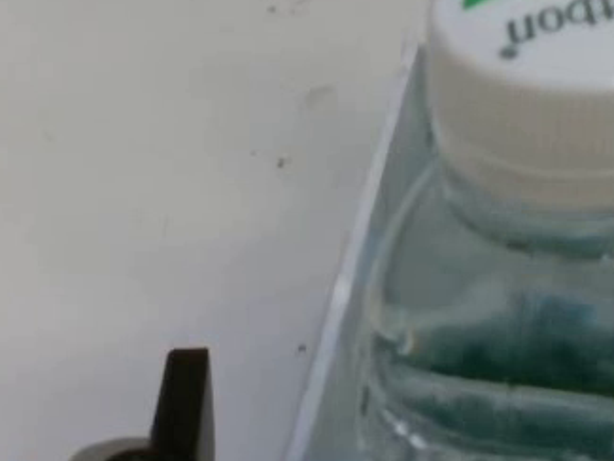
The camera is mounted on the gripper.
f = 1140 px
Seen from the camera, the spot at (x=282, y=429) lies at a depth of 32 centimetres.
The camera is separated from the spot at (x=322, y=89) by 42 centimetres.
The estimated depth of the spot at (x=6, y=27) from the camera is 47 centimetres.
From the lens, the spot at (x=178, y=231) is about 37 centimetres away.
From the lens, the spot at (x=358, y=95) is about 41 centimetres away.
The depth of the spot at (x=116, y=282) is 36 centimetres.
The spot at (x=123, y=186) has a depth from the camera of 39 centimetres.
